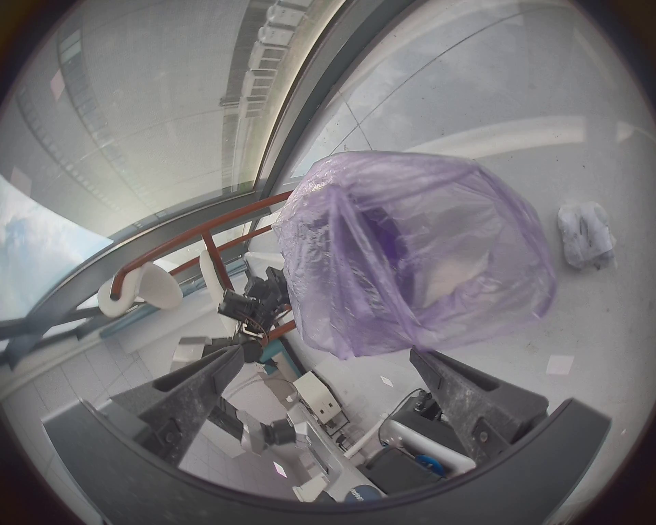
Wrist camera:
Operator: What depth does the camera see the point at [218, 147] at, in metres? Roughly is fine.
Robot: Roughly 0.48 m from the viewpoint.
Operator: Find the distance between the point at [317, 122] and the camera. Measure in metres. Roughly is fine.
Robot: I'd say 0.44 m.
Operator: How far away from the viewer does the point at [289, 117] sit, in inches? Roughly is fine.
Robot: I'd estimate 17 in.
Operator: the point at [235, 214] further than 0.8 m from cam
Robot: No
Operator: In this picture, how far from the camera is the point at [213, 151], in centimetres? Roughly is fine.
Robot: About 49 cm.
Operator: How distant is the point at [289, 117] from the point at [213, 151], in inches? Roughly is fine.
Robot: Just about 11 in.
